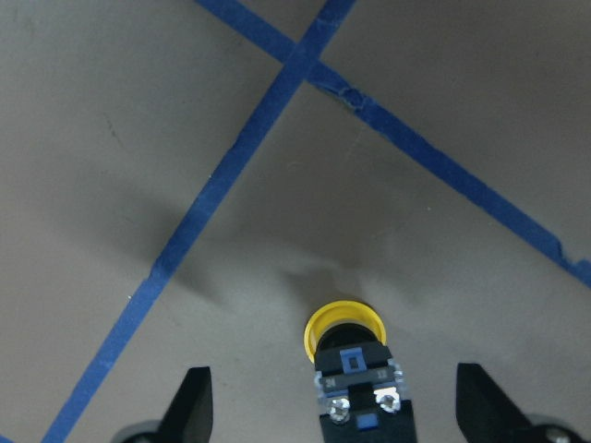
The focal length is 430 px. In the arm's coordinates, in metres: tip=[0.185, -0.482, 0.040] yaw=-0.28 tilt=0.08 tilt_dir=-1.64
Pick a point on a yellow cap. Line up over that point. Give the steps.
Yellow cap: at (343, 311)
Spot straight below the gripper: (331, 376)
Gap right in the image ≈ 0.010 m
Gap up in the image ≈ 0.009 m
Image right, in the arm's axes = (cos(yaw), sin(yaw)) = (cos(-0.28), sin(-0.28)) = (0.961, -0.276)
Image up, in the arm's axes = (-sin(yaw), cos(yaw)) = (0.276, 0.961)
Move = gap right × image right + gap up × image up = 0.010 × (0.961, -0.276) + 0.009 × (0.276, 0.961) = (0.012, 0.006) m
Goal = tip + move = (0.185, -0.482) + (0.012, 0.006) = (0.197, -0.476) m
Distance to move = √(0.012² + 0.006²) = 0.013 m
Lined up to begin with (within 0.02 m)? 0.013 < 0.02, so yes
